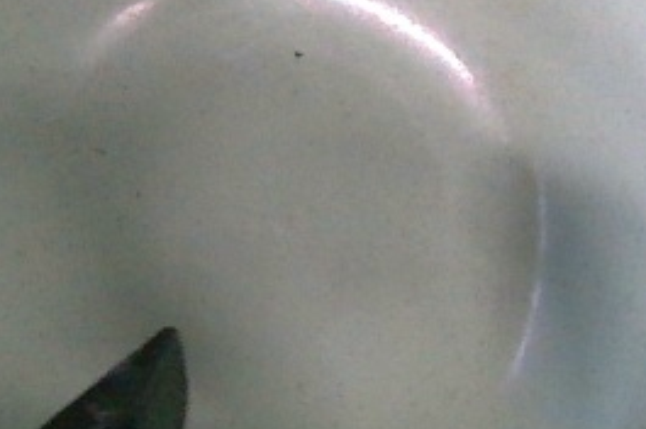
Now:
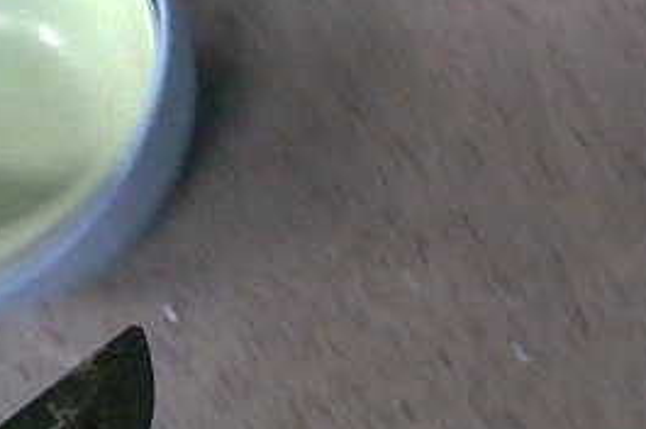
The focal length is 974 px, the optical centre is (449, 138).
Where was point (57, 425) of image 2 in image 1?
on the gripper
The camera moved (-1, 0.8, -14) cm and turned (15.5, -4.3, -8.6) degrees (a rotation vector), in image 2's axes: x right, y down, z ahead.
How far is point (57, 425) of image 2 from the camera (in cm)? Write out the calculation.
Match in image 1: it moves with the camera, so can't triangulate
Depth ≈ 8.2 cm
